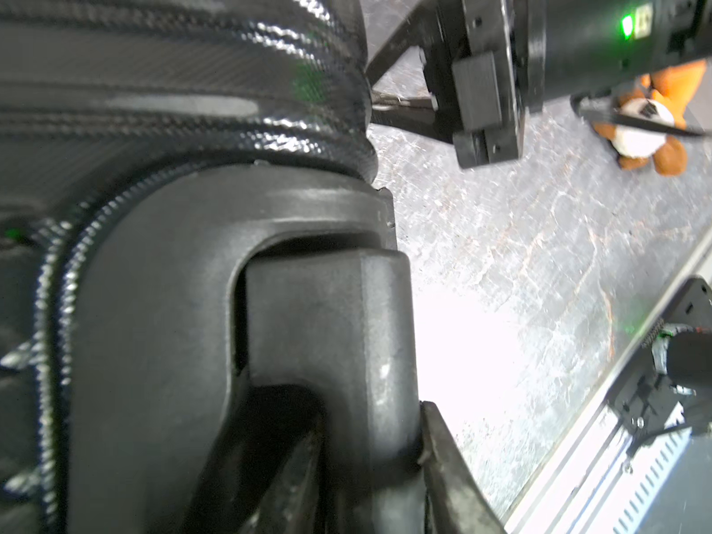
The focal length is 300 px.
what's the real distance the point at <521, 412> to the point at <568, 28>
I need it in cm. about 31.8 cm
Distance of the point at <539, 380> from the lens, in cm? about 31.4 cm
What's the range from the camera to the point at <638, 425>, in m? about 0.320 m
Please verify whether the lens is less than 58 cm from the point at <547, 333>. yes
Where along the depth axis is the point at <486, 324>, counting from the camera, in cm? about 30.7 cm
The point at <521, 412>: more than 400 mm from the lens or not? no
